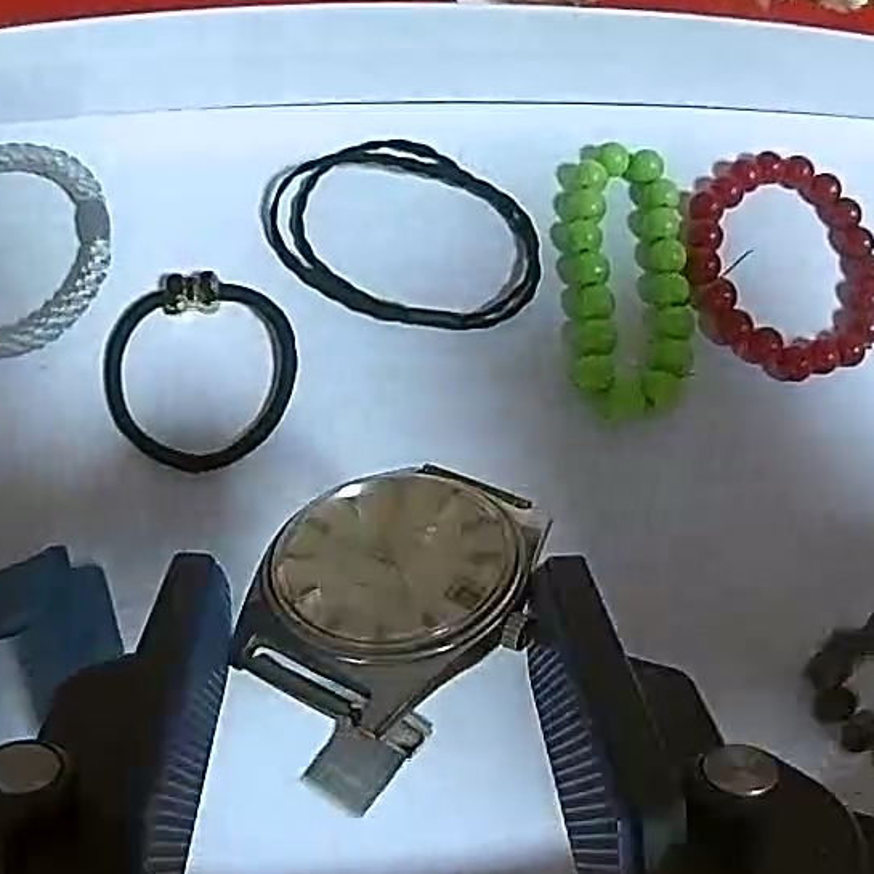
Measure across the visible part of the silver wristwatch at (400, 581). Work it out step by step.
True span ~ 3.7 cm
Endpoints: (297, 702), (485, 483)
Span in the image = sqrt((485 - 297)**2 + (702 - 483)**2) = 289 px
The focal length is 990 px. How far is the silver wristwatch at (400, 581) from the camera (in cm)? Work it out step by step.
Depth = focal length * true span / span in the image = 990 * 3.7 / 289 = 12.7 cm
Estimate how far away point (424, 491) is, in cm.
12.9
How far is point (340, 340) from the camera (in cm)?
23.2
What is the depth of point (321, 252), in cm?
24.1
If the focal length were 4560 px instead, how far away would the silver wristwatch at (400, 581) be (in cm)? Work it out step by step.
Depth = focal length * true span / span in the image = 4560 * 3.7 / 289 = 58.4 cm
